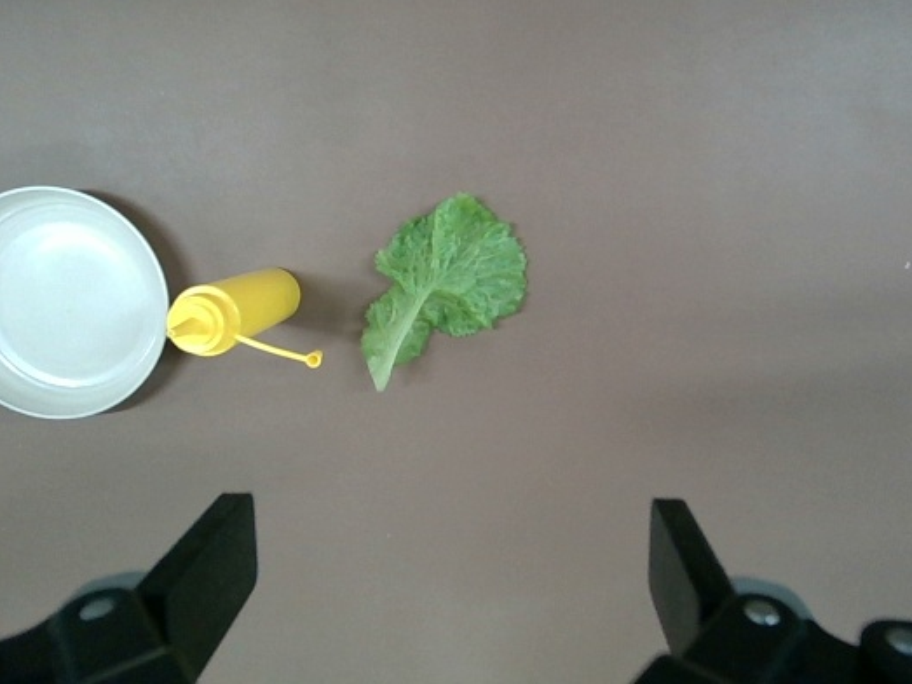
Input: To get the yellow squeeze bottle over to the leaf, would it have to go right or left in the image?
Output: right
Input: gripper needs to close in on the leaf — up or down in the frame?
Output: up
